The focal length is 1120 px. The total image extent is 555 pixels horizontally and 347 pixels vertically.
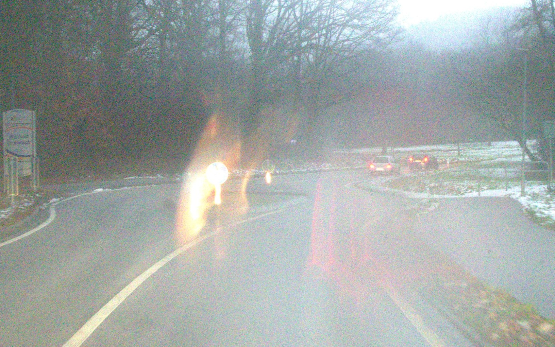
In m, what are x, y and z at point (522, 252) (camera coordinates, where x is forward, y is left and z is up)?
(16.29, -3.55, -1.14)

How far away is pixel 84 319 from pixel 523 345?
3.95 meters

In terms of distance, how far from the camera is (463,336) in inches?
371

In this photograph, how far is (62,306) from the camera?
11490mm

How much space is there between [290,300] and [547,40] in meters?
49.7

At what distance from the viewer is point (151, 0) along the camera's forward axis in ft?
130

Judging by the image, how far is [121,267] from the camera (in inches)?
612

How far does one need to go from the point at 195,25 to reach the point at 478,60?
119 feet

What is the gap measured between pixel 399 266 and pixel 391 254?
5.53 feet

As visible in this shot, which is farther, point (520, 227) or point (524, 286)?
point (520, 227)

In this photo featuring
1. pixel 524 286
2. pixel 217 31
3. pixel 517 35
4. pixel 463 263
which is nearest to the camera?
pixel 524 286

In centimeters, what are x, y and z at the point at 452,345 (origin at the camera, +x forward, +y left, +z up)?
(893, -139, -136)

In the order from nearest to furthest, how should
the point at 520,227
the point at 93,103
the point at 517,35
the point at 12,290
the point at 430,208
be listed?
the point at 12,290 < the point at 520,227 < the point at 430,208 < the point at 93,103 < the point at 517,35

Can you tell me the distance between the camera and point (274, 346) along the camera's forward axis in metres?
8.96

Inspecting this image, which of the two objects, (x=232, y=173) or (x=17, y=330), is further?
(x=232, y=173)

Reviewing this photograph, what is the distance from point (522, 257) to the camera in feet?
50.9

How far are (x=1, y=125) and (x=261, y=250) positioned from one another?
16.2m

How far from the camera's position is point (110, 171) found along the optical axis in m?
61.1

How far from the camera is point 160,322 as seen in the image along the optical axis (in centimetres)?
1059

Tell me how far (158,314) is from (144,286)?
7.97 ft

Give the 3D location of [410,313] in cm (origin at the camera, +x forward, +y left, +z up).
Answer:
(1105, -131, -137)

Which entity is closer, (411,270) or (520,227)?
(411,270)

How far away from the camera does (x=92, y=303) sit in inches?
464
